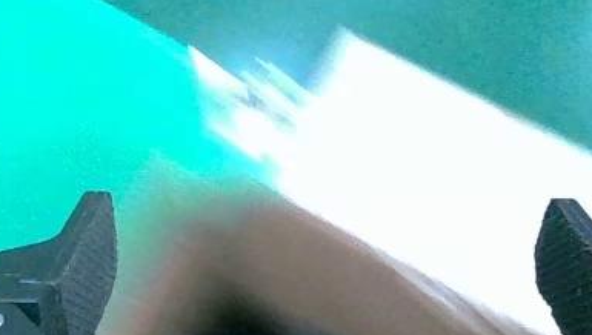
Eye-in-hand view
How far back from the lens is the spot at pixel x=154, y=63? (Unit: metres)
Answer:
0.525 metres
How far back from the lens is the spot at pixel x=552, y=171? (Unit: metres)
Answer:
0.531 metres
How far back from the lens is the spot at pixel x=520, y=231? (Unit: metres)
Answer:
0.515 metres
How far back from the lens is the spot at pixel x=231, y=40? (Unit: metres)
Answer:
0.564 metres
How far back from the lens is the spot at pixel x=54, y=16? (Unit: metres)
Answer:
0.534 metres
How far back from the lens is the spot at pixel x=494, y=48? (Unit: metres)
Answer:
0.563 metres
